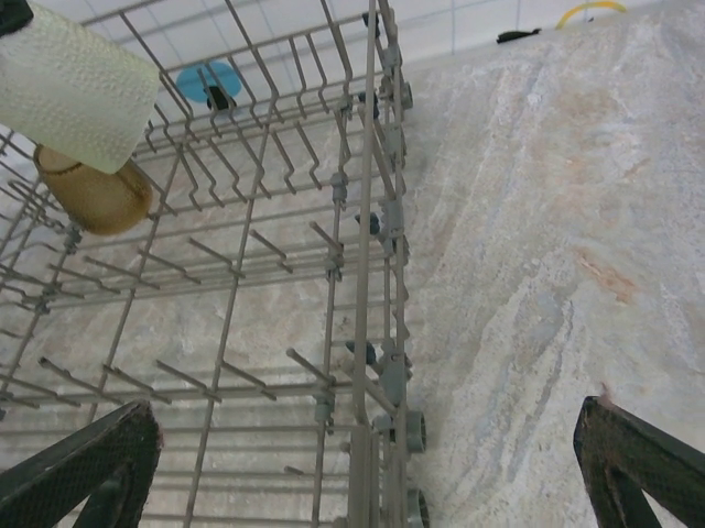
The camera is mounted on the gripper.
Prompt: Sorting the amber cup at pixel (94,193) and the green cup at pixel (71,81) by pixel row counted from the top, smallest first, which ends up first in the list: the green cup at pixel (71,81) or the amber cup at pixel (94,193)? Answer in JSON.
Response: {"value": "the green cup"}

Prompt: Which side of the photo, top or bottom, should a crop start from so that the amber cup at pixel (94,193) disappears before the green cup at pixel (71,81)? Answer in JSON.
Response: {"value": "bottom"}

Prompt: To separate the green cup at pixel (71,81) from the gripper, is it good advice to move the green cup at pixel (71,81) toward the camera image's left? Answer in JSON.
Response: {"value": "yes"}

Prompt: Sorting objects by depth in ascending order, with depth measured from the camera, which comes first, the amber cup at pixel (94,193) or the green cup at pixel (71,81)? Answer in JSON.
Response: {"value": "the green cup"}

